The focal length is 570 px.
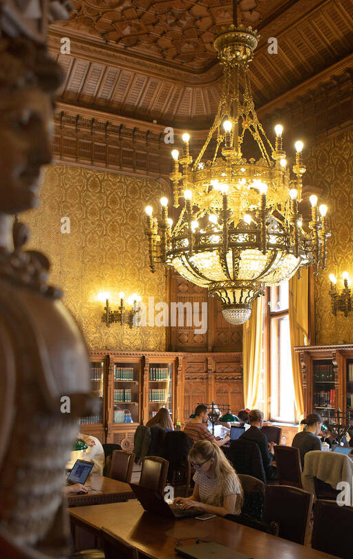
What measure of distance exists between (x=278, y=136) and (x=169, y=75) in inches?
254

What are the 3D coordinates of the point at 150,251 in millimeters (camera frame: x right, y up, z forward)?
(-255, 268, 5794)

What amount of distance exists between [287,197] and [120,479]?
3.18 meters

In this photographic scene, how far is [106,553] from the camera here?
299 cm

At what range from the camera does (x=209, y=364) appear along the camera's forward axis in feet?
39.2

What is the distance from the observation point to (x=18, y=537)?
67 centimetres

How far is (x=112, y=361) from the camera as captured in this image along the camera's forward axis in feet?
35.7

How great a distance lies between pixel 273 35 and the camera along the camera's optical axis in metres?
10.2

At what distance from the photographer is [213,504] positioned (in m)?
4.16

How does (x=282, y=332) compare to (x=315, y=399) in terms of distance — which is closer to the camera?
(x=315, y=399)

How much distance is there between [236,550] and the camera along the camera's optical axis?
308 centimetres

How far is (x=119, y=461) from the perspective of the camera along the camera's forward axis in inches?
217

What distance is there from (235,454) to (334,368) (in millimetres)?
4048

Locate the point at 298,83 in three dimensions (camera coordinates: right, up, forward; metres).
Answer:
(2.22, 3.52, 10.94)

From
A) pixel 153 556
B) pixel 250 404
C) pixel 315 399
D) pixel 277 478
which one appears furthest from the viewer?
pixel 250 404

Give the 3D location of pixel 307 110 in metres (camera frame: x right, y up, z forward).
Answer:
(2.39, 3.04, 10.92)

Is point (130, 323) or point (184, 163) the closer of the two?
point (184, 163)

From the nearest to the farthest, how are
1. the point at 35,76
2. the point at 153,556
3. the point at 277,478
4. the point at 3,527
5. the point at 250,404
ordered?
the point at 3,527 → the point at 35,76 → the point at 153,556 → the point at 277,478 → the point at 250,404

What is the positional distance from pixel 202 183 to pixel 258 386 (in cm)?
691

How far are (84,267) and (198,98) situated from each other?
4.13 metres

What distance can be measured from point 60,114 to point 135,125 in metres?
1.59

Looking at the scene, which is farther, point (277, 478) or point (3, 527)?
point (277, 478)

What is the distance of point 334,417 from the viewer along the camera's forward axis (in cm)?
912
